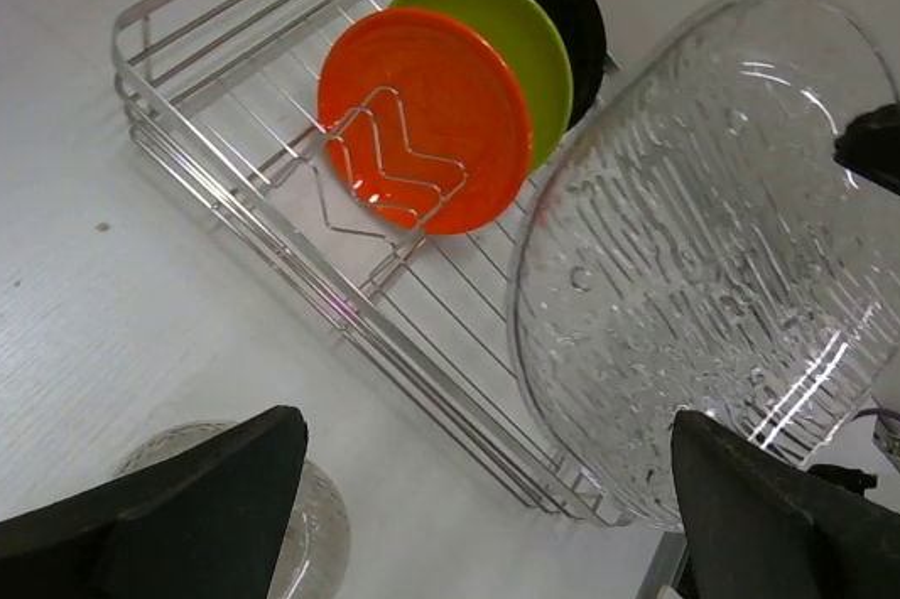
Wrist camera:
between the green plate seen at [488, 4] and the orange plate seen at [465, 113], the one farther from the fingertips is the green plate.
Best lateral move for the gripper to clear the rack seen at [218, 56]: right.
